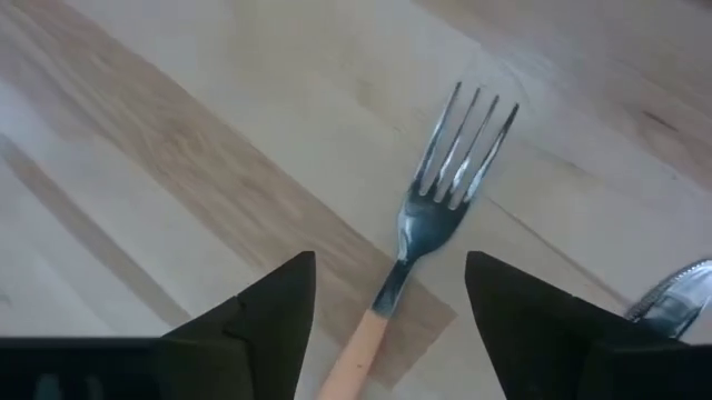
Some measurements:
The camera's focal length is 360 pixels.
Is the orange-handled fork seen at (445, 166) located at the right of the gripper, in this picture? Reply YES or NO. YES
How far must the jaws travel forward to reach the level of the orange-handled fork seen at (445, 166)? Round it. Roughly 4 centimetres
